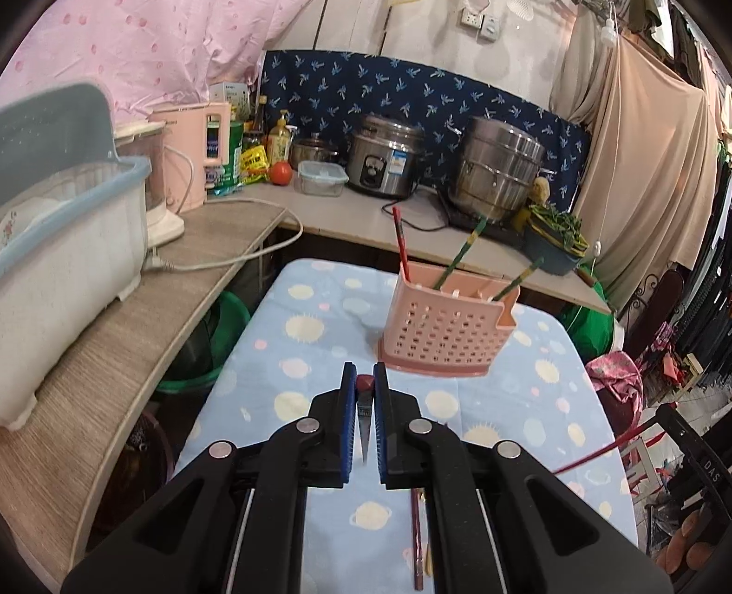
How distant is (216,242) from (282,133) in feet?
2.10

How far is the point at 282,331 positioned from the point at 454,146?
103.1 centimetres

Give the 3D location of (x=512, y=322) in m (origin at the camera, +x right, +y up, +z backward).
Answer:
(0.219, -0.039, -0.387)

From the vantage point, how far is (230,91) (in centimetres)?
75.6

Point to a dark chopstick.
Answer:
(365, 382)

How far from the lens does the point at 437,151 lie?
3.440ft

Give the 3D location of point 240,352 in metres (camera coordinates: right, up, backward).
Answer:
(-0.179, -0.080, -0.376)

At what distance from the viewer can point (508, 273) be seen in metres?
0.69

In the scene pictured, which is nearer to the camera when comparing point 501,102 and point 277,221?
point 277,221

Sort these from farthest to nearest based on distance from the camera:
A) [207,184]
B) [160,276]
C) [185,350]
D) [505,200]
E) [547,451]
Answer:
1. [505,200]
2. [207,184]
3. [185,350]
4. [160,276]
5. [547,451]

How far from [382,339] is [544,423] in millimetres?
306

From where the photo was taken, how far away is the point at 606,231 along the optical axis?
3.119 feet

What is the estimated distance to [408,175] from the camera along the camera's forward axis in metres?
0.87

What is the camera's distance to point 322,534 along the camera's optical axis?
0.21m

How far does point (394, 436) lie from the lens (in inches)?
2.84

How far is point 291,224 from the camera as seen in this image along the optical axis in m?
0.64

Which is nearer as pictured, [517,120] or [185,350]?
[185,350]

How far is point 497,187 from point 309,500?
2.823ft
